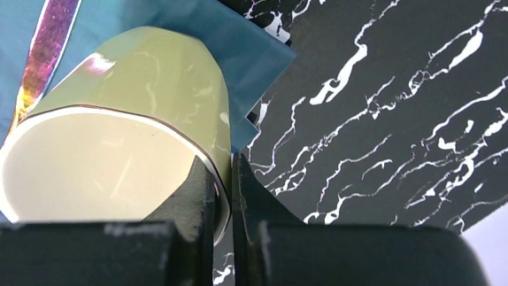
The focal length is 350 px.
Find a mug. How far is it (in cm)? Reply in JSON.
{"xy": [110, 143], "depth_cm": 16.4}
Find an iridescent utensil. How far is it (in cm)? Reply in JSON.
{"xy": [58, 13], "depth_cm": 20.9}
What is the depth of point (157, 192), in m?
0.165
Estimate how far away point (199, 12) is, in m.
0.209
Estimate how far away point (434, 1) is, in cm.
20.9
